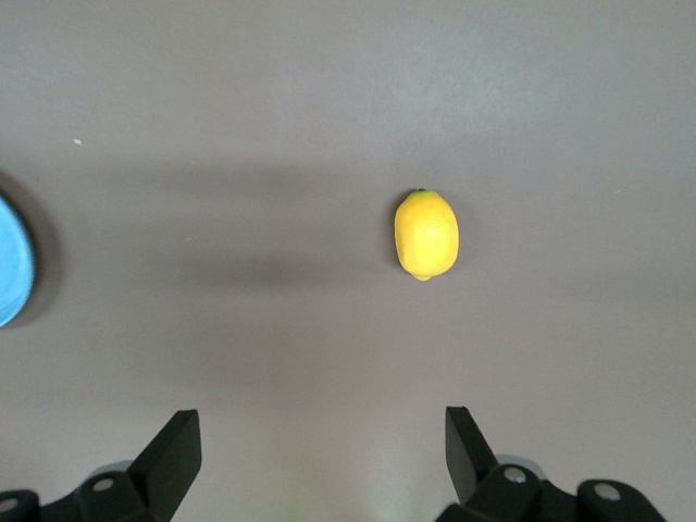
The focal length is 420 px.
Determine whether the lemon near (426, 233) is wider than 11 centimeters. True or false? False.
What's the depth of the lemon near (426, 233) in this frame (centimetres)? 38.4 centimeters.
